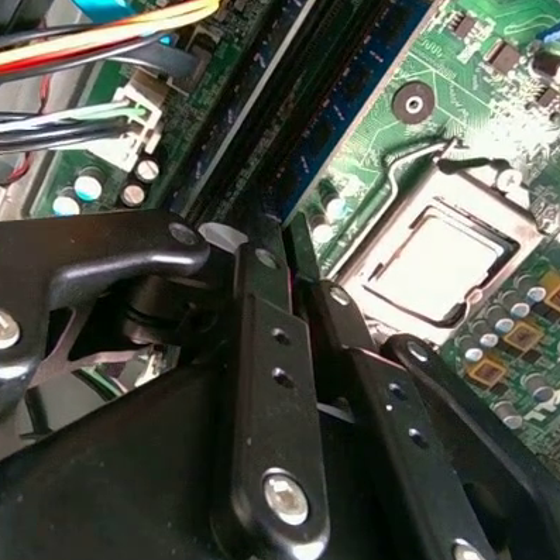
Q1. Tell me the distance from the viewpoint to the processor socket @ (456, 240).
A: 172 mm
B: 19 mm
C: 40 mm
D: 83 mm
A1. A

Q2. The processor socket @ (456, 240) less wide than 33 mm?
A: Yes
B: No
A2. B

